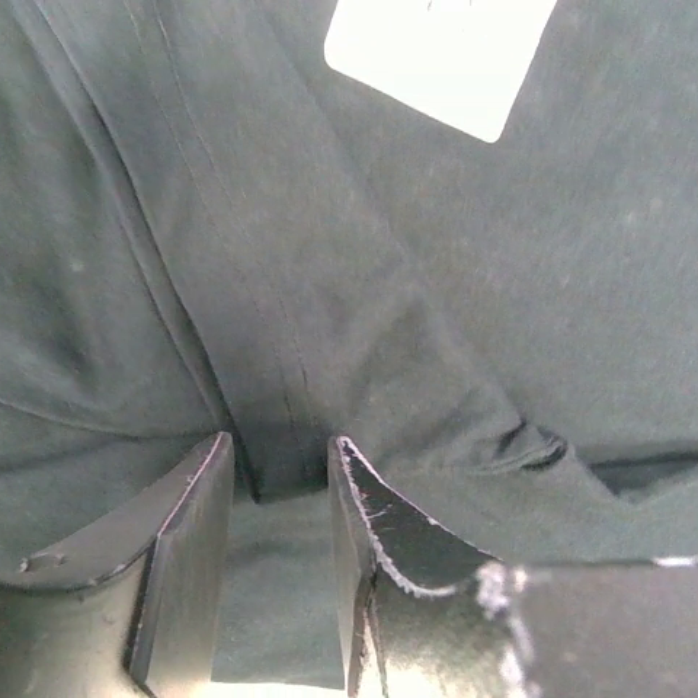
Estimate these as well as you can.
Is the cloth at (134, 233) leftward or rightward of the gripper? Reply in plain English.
Measured against the claw, the cloth lies left.
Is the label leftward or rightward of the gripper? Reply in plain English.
Measured against the claw, the label lies right.
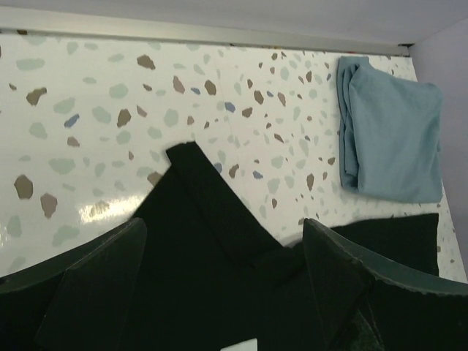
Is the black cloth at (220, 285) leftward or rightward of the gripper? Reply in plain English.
Measured against the claw, the black cloth at (220, 285) lies left.
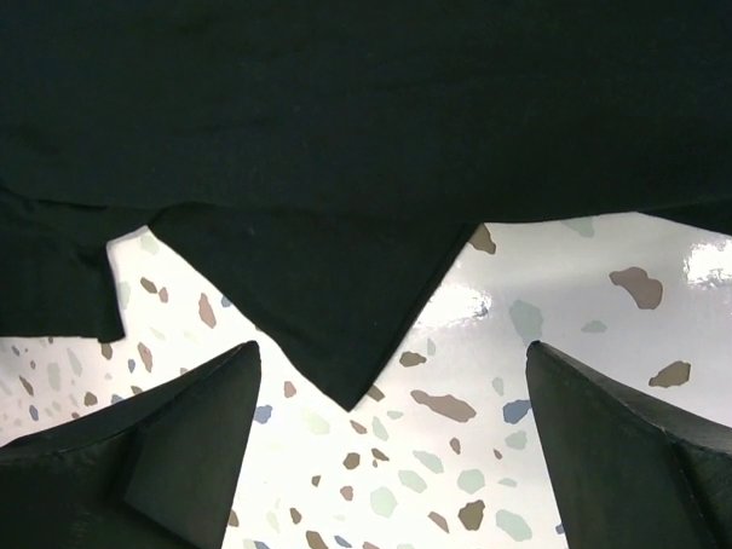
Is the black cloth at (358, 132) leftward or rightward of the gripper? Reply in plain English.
Measured against the claw, the black cloth at (358, 132) lies left.
